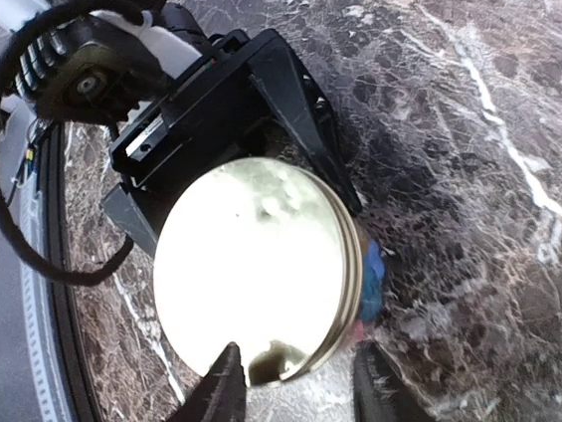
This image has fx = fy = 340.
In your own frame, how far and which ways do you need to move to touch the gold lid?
15 mm left, 15 mm up and 23 mm forward to reach the gold lid.
